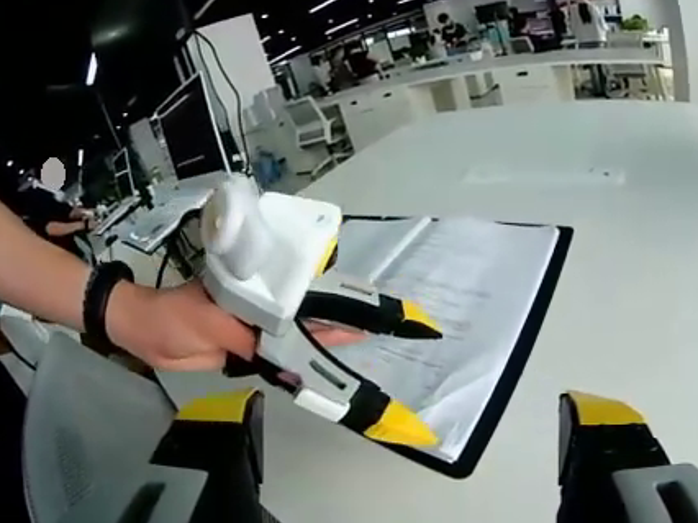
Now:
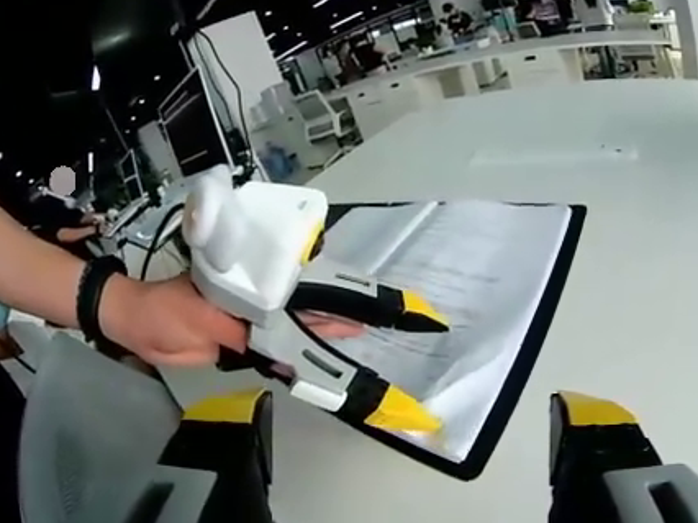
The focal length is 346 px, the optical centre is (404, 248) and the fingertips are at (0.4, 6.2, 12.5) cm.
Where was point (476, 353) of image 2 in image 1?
[467, 368]
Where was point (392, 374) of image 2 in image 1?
[391, 386]
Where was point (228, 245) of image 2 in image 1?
[250, 254]
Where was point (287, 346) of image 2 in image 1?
[294, 354]
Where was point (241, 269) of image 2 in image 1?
[260, 278]
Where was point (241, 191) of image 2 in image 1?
[262, 201]
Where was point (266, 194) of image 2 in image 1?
[285, 205]
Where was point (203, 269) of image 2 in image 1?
[220, 276]
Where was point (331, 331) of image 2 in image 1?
[333, 339]
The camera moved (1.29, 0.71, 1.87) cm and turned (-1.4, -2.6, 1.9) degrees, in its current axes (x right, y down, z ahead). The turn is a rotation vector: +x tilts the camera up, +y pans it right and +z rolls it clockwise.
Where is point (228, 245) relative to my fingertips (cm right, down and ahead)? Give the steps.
Same point in image 1: (250, 254)
Lens distortion: too large to triangulate
Estimated depth ~ 14.7 cm
Right of the camera ~ -8.2 cm
Down from the camera ~ -0.1 cm
Offset = (right, down, depth) - fingertips = (-8.2, -0.1, 14.7) - (0.4, 6.2, 12.5) = (-8.6, -6.3, 2.2) cm
Would closing now pinch that exact spot? no
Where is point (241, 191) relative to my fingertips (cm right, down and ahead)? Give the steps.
Same point in image 1: (262, 201)
Lens distortion: too large to triangulate
Estimated depth ~ 17.1 cm
Right of the camera ~ -8.8 cm
Down from the camera ~ -3.1 cm
Offset = (right, down, depth) - fingertips = (-8.8, -3.1, 17.1) - (0.4, 6.2, 12.5) = (-9.2, -9.3, 4.6) cm
Would closing now pinch that exact spot? no
